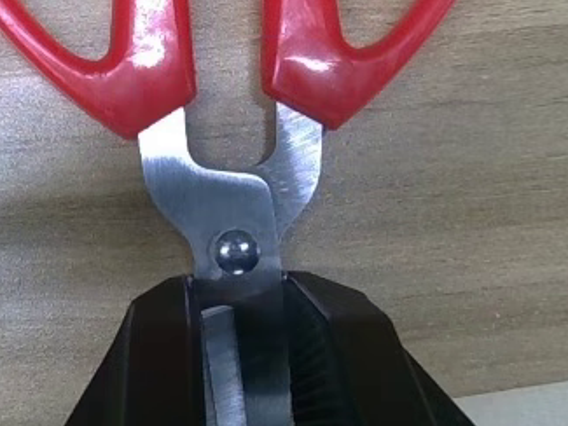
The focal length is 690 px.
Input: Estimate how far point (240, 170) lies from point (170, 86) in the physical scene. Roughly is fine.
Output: approx. 16 millimetres
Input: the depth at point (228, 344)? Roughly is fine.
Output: approx. 101 millimetres
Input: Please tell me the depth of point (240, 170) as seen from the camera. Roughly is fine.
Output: approx. 102 millimetres
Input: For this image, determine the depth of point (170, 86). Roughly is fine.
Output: approx. 96 millimetres
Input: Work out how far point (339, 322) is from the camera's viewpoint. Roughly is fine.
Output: approx. 81 millimetres
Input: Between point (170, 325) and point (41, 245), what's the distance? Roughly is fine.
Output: approx. 36 millimetres
